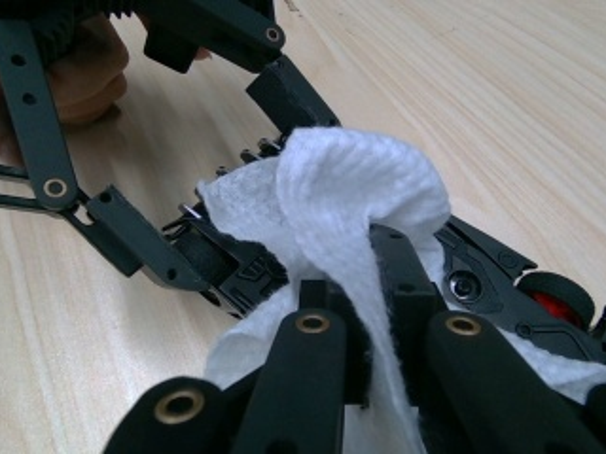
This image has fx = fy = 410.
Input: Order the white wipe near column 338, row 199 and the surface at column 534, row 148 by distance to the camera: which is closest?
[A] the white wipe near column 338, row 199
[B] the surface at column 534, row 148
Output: [A]
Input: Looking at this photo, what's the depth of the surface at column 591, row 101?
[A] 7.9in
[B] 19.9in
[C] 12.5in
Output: [A]
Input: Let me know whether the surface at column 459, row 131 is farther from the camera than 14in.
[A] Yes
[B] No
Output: [B]
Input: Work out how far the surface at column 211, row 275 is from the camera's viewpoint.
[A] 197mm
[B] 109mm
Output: [B]
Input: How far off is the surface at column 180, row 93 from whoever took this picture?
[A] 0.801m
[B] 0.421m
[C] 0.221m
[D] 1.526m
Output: [C]
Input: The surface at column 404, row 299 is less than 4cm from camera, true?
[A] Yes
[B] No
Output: [B]
